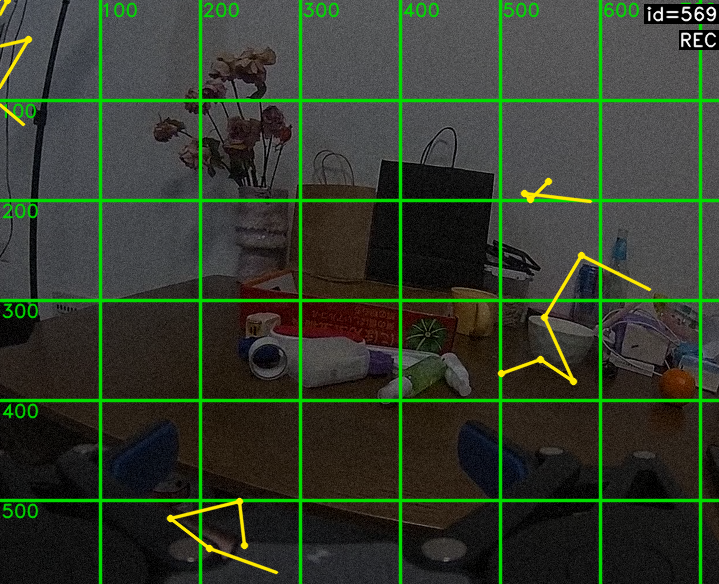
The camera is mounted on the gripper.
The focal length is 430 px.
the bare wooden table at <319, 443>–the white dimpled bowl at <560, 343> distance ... 0.448 meters
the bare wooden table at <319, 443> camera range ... 0.367 meters
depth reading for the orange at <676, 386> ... 0.522 meters
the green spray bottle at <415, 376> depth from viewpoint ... 0.491 meters
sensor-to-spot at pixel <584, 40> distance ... 0.867 meters
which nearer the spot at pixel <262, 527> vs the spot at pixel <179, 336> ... the spot at pixel <179, 336>
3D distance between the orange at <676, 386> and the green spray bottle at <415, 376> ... 0.434 meters
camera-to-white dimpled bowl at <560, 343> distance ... 0.631 meters
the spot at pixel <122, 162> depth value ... 1.215 meters
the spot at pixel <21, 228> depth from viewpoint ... 1.372 meters
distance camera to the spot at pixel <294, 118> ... 1.073 meters
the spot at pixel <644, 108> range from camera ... 0.859 meters
